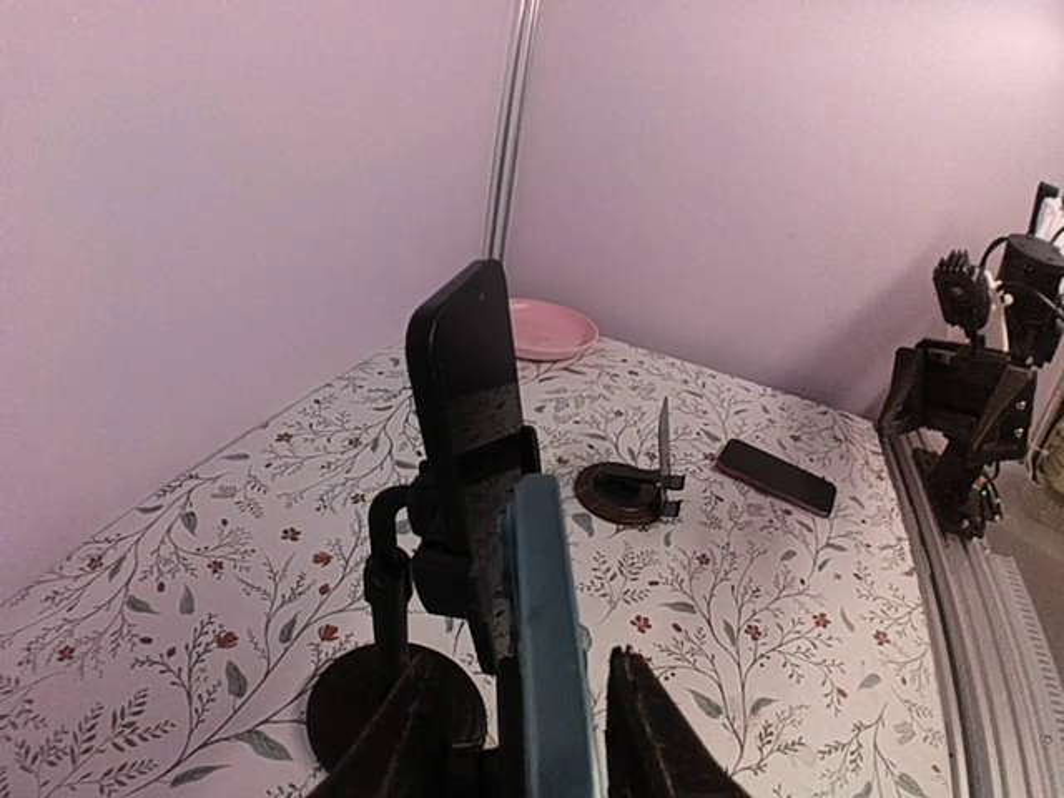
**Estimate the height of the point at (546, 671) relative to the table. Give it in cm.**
27.4 centimeters

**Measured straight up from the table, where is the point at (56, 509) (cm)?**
4.3 centimeters

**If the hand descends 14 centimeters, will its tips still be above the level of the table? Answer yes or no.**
yes

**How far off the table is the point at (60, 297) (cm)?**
20.3 centimeters

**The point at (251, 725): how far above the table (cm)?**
0.0 centimeters

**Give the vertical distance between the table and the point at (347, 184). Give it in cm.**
23.4 centimeters

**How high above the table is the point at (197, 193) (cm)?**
25.3 centimeters

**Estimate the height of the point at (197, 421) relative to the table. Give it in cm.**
4.3 centimeters

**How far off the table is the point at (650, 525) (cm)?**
0.0 centimeters

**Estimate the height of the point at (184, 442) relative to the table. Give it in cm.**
2.9 centimeters

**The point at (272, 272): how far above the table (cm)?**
15.9 centimeters

